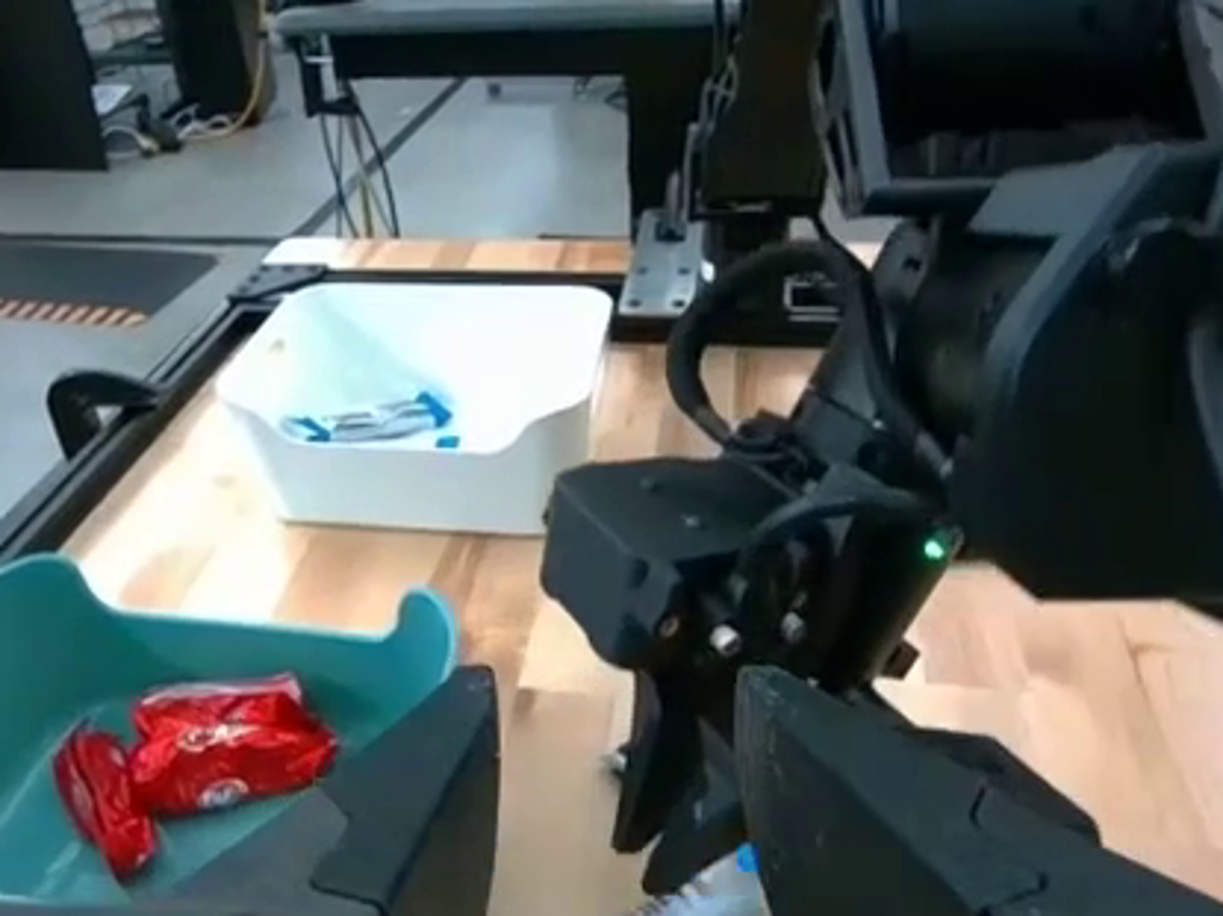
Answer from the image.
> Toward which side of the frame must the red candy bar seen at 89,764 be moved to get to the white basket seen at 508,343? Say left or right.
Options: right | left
right
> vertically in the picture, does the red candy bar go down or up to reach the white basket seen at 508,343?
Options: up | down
up
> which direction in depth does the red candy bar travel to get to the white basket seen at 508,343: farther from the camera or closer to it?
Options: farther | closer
farther
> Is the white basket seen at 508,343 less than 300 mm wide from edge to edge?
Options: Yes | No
Yes
